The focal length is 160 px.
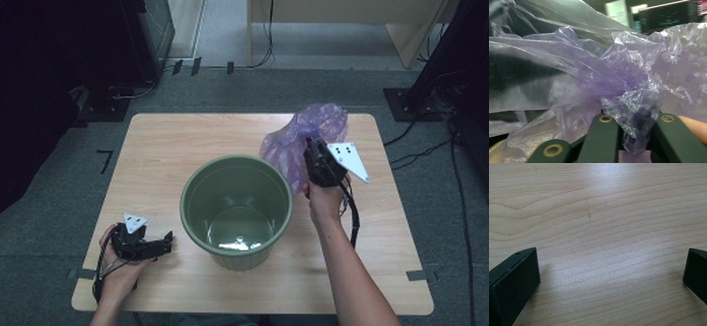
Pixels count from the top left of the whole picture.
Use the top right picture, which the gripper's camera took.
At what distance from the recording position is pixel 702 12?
154.0 cm

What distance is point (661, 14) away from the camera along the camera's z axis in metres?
1.615

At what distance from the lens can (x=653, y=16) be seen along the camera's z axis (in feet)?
5.358

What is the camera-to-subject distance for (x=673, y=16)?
5.260ft

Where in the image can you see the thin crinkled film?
(635, 117)
